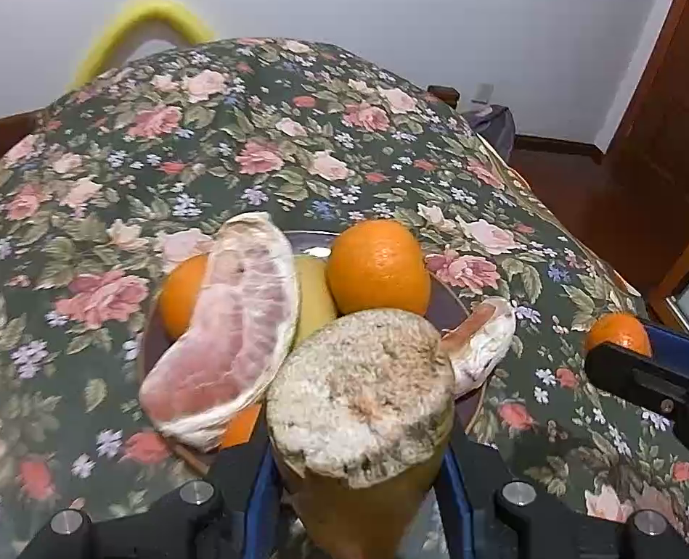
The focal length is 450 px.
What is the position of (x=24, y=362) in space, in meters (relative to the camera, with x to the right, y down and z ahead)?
(-0.182, 0.045, 0.202)

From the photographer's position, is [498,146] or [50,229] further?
[498,146]

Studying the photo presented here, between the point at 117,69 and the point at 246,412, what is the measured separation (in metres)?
0.599

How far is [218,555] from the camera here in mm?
63

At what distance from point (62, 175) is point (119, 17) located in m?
1.006

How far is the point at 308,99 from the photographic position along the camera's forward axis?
513 millimetres

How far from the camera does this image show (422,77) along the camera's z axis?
1543mm

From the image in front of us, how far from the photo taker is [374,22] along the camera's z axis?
52.24 inches

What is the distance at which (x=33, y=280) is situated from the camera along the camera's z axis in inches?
9.39

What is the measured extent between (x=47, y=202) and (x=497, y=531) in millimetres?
444

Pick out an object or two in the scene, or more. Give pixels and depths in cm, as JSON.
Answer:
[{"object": "yellow-green peel chunk", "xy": [360, 445], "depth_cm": 7.7}]

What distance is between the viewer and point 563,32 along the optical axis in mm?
1517

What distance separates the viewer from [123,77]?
0.489m

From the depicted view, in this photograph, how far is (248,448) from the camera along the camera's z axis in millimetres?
92

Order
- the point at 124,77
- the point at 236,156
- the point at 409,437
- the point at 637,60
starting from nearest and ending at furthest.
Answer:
the point at 409,437
the point at 236,156
the point at 124,77
the point at 637,60

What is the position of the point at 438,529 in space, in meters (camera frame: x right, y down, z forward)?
(0.044, 0.119, 0.186)

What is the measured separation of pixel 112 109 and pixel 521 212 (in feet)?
1.583

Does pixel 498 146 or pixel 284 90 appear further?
pixel 498 146
